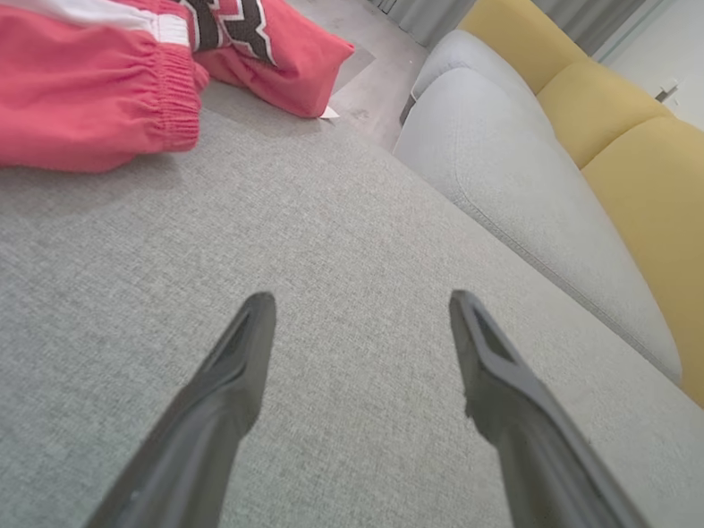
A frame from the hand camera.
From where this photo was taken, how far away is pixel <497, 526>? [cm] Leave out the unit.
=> 18.9
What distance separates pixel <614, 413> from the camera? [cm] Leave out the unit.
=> 31.2
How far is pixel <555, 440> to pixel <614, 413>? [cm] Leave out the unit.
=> 30.5
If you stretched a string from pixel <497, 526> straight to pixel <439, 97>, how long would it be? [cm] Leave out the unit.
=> 116.1
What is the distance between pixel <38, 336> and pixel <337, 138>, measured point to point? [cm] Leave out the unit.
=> 27.2
